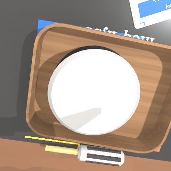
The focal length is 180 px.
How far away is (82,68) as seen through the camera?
0.516 feet

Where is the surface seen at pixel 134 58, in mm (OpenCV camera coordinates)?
(50, -28, 191)

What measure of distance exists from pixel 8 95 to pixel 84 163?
129 millimetres

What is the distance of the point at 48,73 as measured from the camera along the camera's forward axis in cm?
19.4

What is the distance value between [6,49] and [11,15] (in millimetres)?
34

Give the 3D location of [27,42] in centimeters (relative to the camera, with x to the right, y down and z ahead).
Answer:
(-5.9, -4.4, 18.6)

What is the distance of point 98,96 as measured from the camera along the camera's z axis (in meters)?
0.166

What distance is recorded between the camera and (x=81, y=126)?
17.5 cm

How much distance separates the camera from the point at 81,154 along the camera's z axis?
0.690ft

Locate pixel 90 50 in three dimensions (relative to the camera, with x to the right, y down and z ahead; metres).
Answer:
(0.004, -0.029, 0.156)

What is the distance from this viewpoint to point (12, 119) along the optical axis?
214 mm

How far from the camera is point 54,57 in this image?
0.189 m

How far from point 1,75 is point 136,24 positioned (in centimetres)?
15.1

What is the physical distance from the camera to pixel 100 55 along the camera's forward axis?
0.154 meters

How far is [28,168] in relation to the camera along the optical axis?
0.786ft
